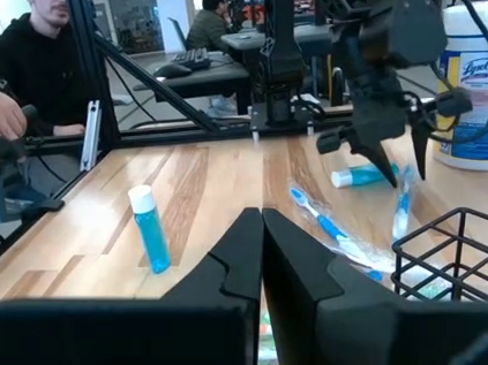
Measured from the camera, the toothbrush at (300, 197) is 19.2 inches away.
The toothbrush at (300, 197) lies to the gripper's right.
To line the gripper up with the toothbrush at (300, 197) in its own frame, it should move 3.4 inches to the right and 6.4 inches down.
